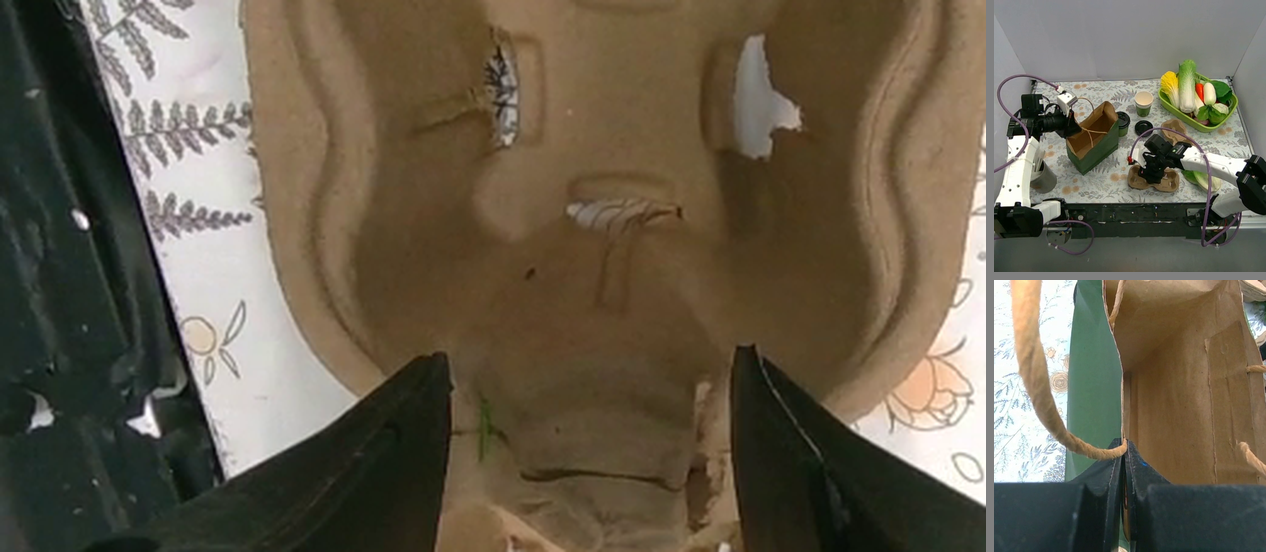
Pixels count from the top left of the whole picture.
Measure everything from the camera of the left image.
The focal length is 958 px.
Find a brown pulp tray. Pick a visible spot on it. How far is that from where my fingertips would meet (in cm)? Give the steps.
Where the fingertips would meet: pixel (590, 378), depth ≈ 14.9 cm
Brown pulp tray: pixel (623, 27), depth ≈ 17.0 cm
Ahead = object depth - fingertip depth = 17.0 - 14.9 = 2.1 cm
Right of the fingertips ≈ 0.6 cm
Down from the fingertips ≈ -6.0 cm
Distance = √(ahead² + right² + down²) = √(2.1² + 0.6² + (-6.0)²) = 6.4 cm
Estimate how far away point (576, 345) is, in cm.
15.4
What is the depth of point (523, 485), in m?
0.149
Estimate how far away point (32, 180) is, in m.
0.196
